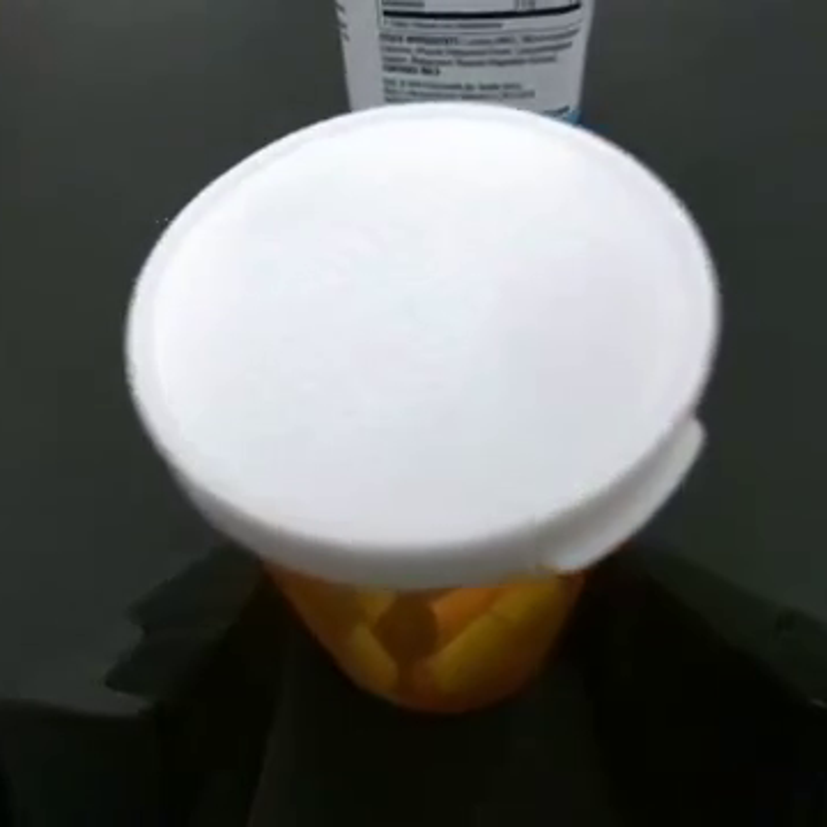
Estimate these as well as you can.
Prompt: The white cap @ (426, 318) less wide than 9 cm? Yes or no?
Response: Yes.

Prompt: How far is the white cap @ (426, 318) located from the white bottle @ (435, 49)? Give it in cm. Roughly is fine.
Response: 10 cm.

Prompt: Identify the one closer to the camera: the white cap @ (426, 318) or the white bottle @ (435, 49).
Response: The white cap.

